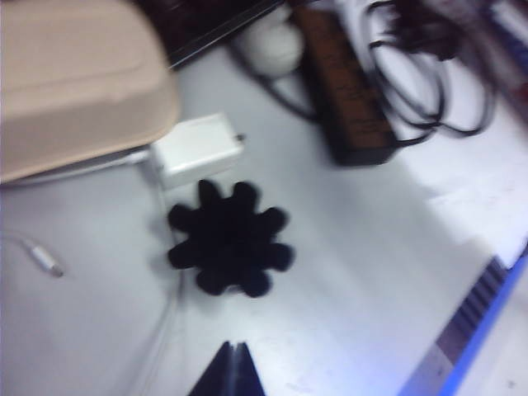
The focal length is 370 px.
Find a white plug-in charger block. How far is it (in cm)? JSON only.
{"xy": [200, 148], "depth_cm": 30.1}
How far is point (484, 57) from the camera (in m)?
0.58
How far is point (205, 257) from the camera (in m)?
0.26
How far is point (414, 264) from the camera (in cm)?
37.2
